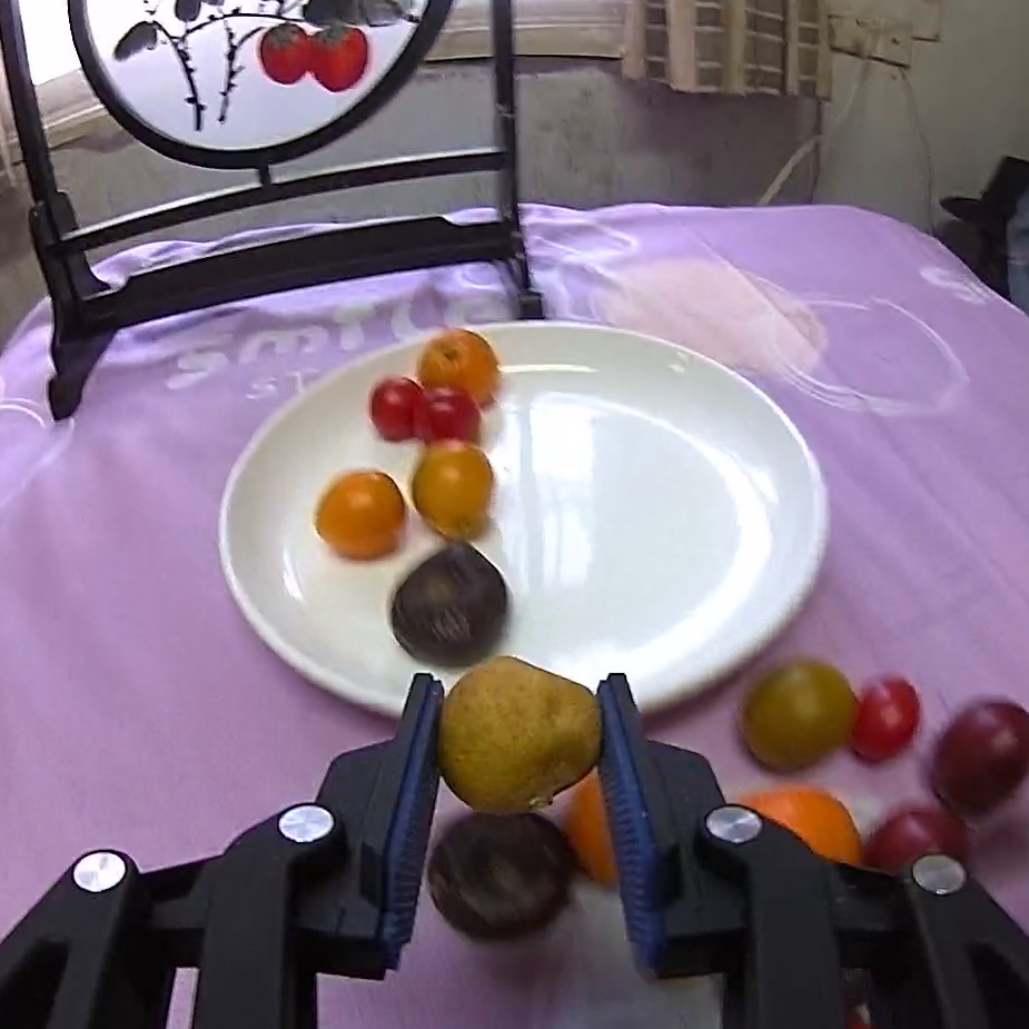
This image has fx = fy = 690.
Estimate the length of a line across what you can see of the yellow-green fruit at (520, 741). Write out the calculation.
True size ≈ 2.5 cm
Edge pixels: (520, 660), (520, 811)
Size in the image = 811 - 660 = 151 px
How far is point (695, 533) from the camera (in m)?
0.29
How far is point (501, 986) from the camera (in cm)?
16.5
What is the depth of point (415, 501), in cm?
28.1
